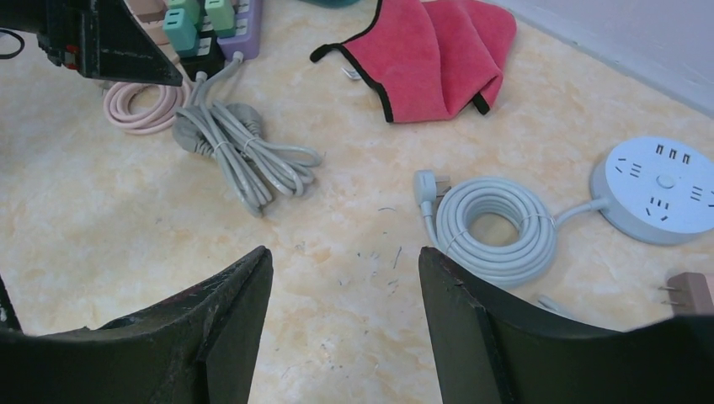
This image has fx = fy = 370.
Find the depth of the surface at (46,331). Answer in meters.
approximately 0.366 metres
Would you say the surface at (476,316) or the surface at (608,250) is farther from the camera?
the surface at (608,250)
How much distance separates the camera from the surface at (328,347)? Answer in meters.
approximately 0.335 metres
